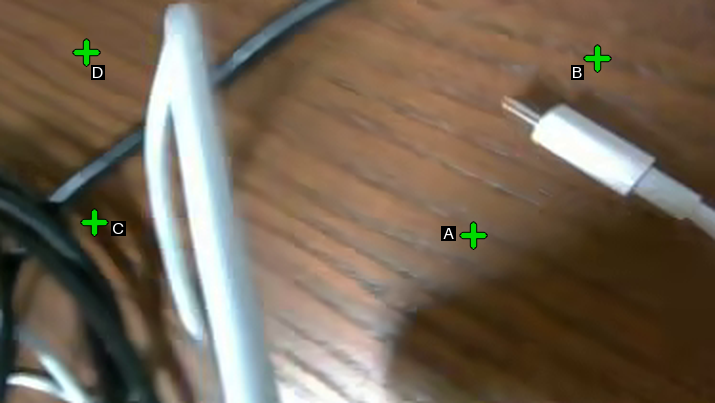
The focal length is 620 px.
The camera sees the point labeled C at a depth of 136 millimeters.
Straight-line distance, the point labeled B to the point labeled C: 106 millimeters.
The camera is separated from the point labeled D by 137 millimeters.
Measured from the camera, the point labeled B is 104 millimeters away.
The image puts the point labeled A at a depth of 109 millimeters.
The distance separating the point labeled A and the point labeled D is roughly 94 millimeters.
